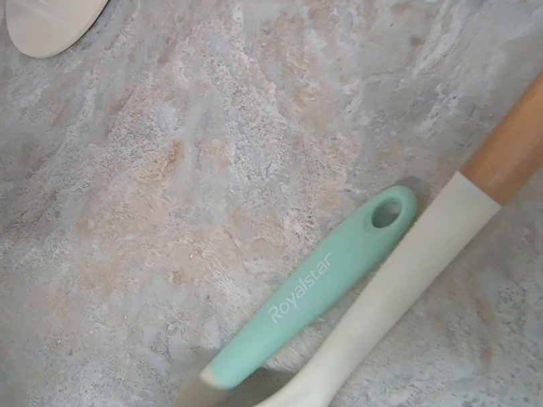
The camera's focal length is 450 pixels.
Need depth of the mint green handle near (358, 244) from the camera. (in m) About 0.185 m from the camera.
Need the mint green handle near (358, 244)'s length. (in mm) Around 121 mm long.
